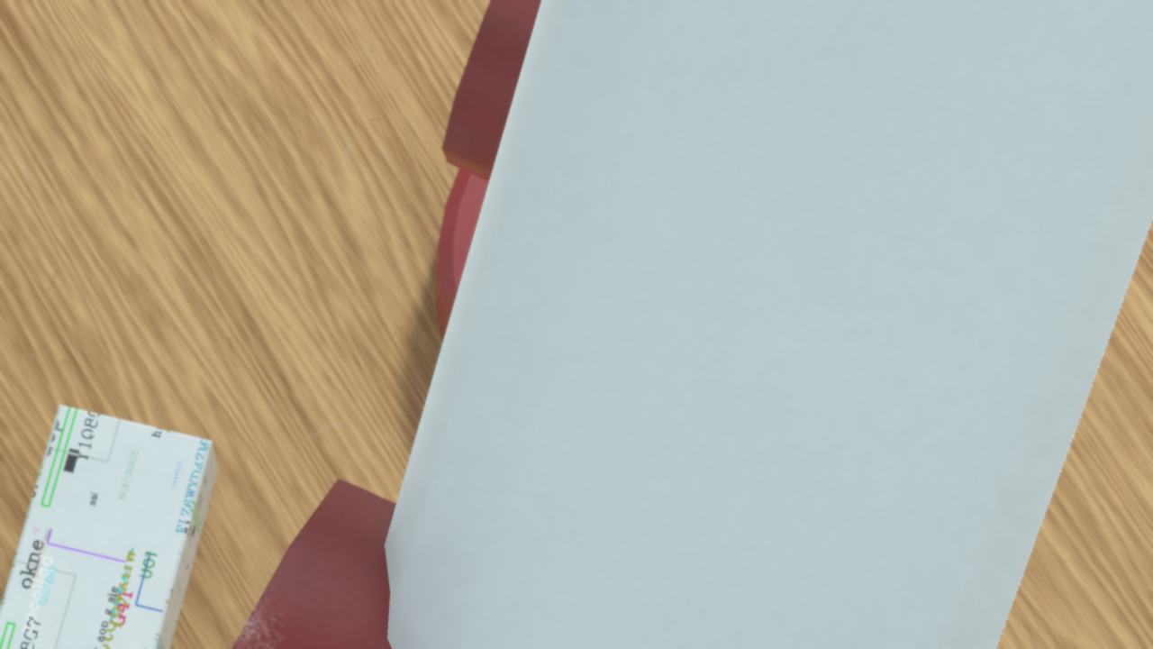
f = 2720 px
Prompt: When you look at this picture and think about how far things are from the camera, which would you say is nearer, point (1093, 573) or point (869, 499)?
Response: point (869, 499)

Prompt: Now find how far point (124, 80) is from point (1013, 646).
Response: 30.9 centimeters

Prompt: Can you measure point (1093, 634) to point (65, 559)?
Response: 29.3 centimeters

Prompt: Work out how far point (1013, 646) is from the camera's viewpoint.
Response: 78.2 centimeters

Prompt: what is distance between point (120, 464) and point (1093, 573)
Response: 28.1 centimeters

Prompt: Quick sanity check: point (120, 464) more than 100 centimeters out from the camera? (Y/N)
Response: N

